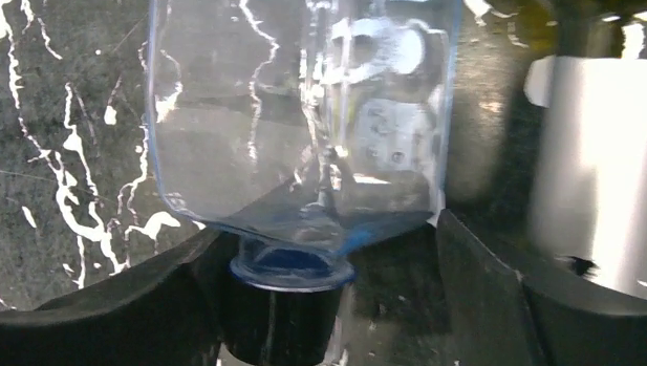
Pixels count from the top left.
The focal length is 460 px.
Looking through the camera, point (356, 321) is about 17.2 cm away.
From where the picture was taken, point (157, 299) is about 8.2 cm away.
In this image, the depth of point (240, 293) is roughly 11.6 cm.
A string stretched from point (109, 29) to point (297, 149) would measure 11.7 cm.
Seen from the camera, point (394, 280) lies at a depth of 16.7 cm.
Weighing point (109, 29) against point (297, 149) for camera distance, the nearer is point (297, 149).
